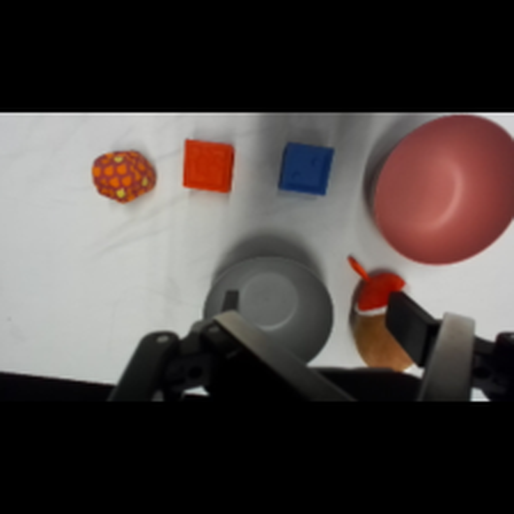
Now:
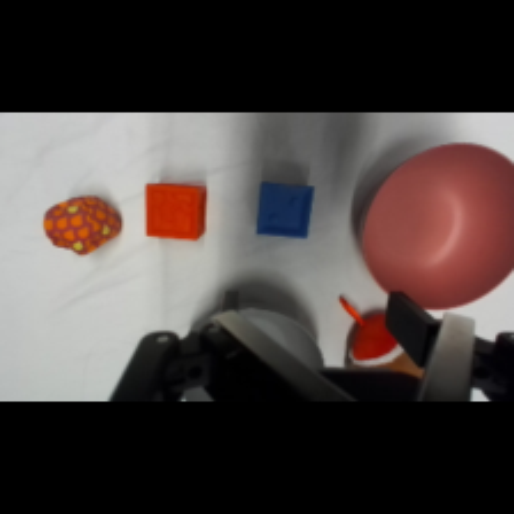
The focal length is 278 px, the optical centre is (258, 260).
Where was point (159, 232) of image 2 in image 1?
[194, 184]
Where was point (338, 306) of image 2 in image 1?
[347, 265]
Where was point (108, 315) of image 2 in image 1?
[139, 265]
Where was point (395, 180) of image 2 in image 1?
[405, 148]
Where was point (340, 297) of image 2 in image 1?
[349, 256]
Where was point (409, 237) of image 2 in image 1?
[414, 202]
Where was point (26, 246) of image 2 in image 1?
[67, 197]
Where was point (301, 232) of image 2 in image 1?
[320, 190]
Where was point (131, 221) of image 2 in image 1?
[165, 176]
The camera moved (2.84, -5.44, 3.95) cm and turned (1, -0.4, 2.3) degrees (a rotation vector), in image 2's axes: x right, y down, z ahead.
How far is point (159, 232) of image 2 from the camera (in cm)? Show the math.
Same point in image 1: (194, 184)
Lens distortion: small
With the camera's turn undone = (194, 184) rotated by (-1, 0.4, -2.3) degrees = (193, 192)
Shift in y = 192 − 232 = -40 px
Pixels from centre = 192 − 260 = -68 px
Depth = (focal length × move down − pixels from centre × move ahead) ÷ shift = (278 × (-5.44) − (-68) × 3.95) ÷ (-40) = (-1512.32 − (-268.6)) ÷ (-40) = -1243.72 ÷ (-40) = 31.1 cm
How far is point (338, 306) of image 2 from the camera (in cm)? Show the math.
Same point in image 1: (347, 265)
Lens distortion: small
With the camera's turn undone = (347, 265) rotated by (-1, 0.4, -2.3) degrees = (349, 266)
Shift in y = 266 − 306 = -40 px
Pixels from centre = 266 − 260 = 6 px
Depth = (focal length × move down − pixels from centre × move ahead) ÷ shift = (278 × (-5.44) − 6 × 3.95) ÷ (-40) = (-1512.32 − 23.7) ÷ (-40) = -1536.02 ÷ (-40) = 38.4 cm
